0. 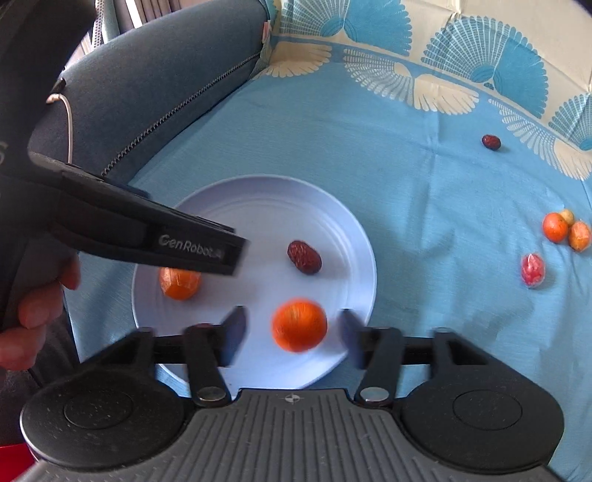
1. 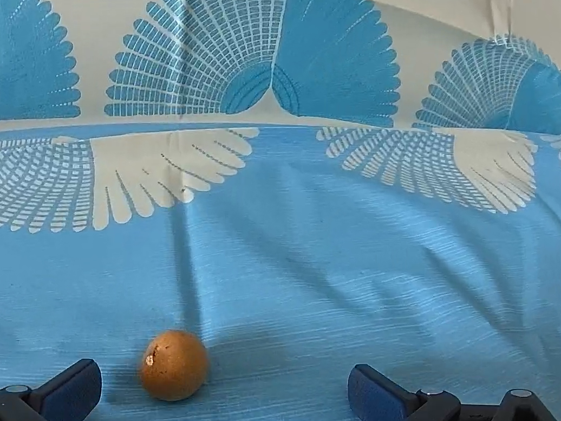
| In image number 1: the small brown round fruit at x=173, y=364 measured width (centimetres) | 2.6 |
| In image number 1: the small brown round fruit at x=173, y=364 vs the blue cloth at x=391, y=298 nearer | small brown round fruit |
